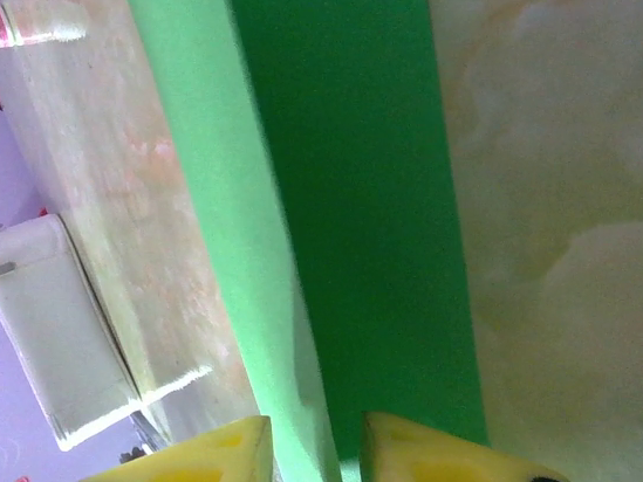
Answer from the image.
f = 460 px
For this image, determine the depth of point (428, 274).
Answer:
8 centimetres
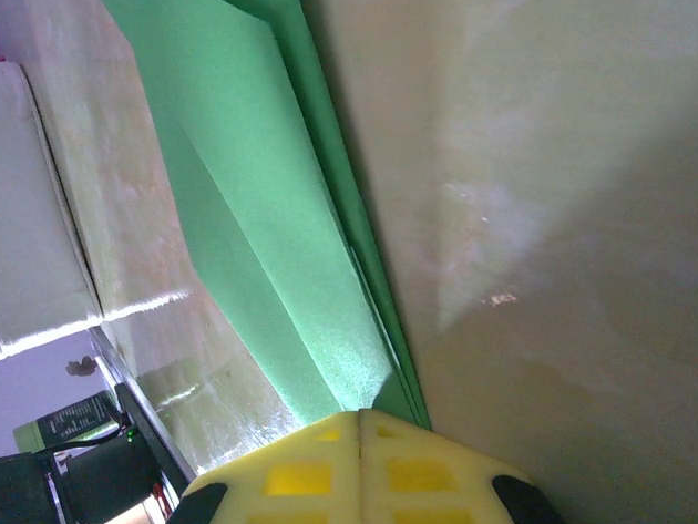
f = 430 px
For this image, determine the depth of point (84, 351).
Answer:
64 centimetres
